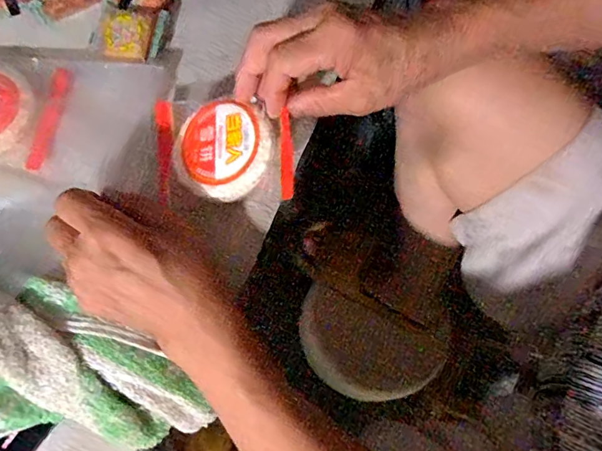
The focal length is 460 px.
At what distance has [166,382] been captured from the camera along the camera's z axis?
0.988 ft

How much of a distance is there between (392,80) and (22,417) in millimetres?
328

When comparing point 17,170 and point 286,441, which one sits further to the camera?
point 17,170

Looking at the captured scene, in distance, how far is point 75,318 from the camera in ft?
0.993

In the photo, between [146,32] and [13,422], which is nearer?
[13,422]

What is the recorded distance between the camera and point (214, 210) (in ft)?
1.114

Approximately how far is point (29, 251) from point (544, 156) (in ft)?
1.310

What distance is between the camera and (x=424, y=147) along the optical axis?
0.437 meters

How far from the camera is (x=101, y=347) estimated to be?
293mm

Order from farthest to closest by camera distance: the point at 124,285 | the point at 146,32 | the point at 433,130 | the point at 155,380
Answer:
the point at 433,130 → the point at 146,32 → the point at 155,380 → the point at 124,285

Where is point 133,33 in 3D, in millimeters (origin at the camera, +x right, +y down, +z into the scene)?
(-137, -157, 367)

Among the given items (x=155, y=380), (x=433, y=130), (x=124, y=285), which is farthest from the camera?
(x=433, y=130)

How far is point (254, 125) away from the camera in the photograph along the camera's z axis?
12.63 inches

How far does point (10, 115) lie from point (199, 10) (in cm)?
17.7

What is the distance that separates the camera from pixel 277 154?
31.4cm

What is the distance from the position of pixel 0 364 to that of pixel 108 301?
83 millimetres

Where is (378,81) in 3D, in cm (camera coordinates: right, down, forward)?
(4.9, -9.1, 29.4)

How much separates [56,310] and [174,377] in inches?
3.65

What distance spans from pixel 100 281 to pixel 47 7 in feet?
0.864

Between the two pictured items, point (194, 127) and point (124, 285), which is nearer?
point (124, 285)

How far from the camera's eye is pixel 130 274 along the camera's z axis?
0.267 meters

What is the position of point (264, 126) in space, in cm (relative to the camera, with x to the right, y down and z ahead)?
(-2.6, -6.9, 31.9)

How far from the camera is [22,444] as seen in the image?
302 millimetres
